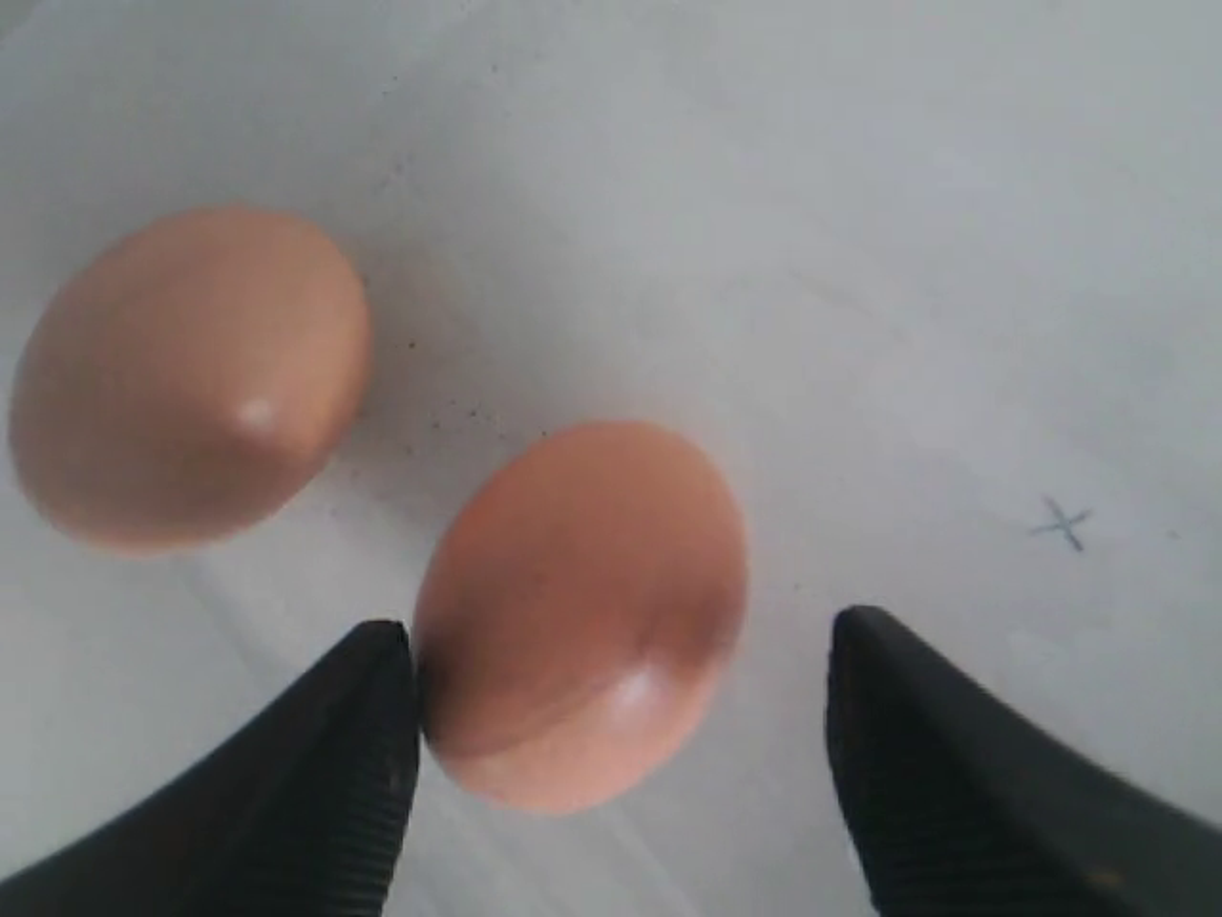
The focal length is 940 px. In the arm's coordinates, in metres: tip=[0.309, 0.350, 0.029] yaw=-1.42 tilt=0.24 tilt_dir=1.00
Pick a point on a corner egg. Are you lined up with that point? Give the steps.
Corner egg: pixel (191, 373)
Where the gripper would land: (620, 687)
Gap right in the image ≈ -0.061 m
Gap up in the image ≈ 0.037 m
Image right, in the arm's axes = (cos(yaw), sin(yaw)) = (cos(-1.42), sin(-1.42)) = (0.150, -0.989)
Image up, in the arm's axes = (-sin(yaw), cos(yaw)) = (0.989, 0.150)
Move = gap right × image right + gap up × image up = -0.061 × (0.150, -0.989) + 0.037 × (0.989, 0.150) = (0.027, 0.066) m
Target = tip + move = (0.309, 0.350) + (0.027, 0.066) = (0.336, 0.416) m
Distance to move = √(0.027² + 0.066²) = 0.071 m
Lined up (within 0.02 m)? 0.071 ≥ 0.02, so no
